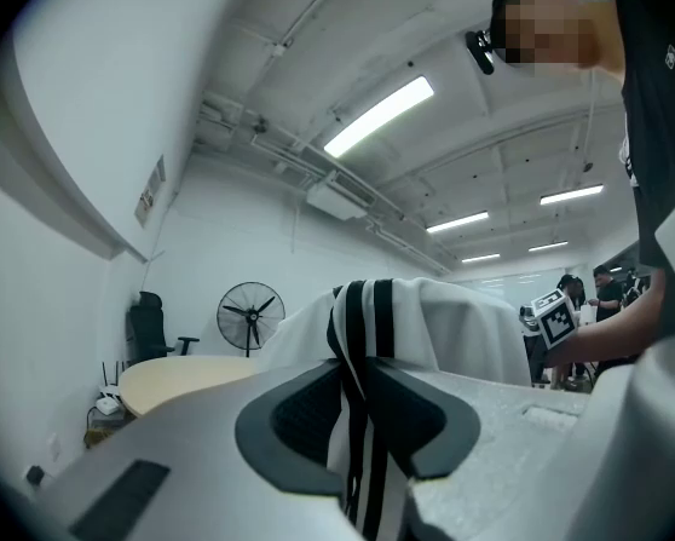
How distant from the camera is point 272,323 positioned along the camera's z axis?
7.204 feet

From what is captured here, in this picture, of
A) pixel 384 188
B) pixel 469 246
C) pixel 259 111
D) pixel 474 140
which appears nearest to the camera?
pixel 259 111

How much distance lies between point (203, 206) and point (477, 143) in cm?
388.3

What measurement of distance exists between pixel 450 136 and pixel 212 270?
366.6cm

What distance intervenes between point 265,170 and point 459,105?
286.2cm

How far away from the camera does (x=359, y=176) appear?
3072mm

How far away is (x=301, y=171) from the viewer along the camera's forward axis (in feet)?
8.552

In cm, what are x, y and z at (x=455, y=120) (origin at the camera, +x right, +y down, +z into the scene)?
(151.7, -200.2, 170.1)

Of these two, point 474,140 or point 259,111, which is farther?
point 474,140

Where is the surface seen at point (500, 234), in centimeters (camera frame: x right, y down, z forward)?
(512.3, -113.9, 445.5)

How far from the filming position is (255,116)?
152.2cm

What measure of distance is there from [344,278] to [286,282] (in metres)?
1.178

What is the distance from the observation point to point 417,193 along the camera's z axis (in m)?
3.584

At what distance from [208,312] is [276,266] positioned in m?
1.085

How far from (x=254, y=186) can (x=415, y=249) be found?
13.009 feet

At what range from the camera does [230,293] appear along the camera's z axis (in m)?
1.916

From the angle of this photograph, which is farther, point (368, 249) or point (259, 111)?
point (368, 249)

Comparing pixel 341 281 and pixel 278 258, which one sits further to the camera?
pixel 341 281

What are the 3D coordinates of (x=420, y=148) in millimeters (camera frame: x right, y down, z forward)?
(1227, -1869, 2287)

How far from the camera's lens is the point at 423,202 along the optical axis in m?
3.908

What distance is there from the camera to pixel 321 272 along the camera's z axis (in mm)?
3141

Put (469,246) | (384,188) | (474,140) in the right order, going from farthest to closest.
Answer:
(469,246)
(384,188)
(474,140)

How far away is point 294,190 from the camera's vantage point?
289.7cm
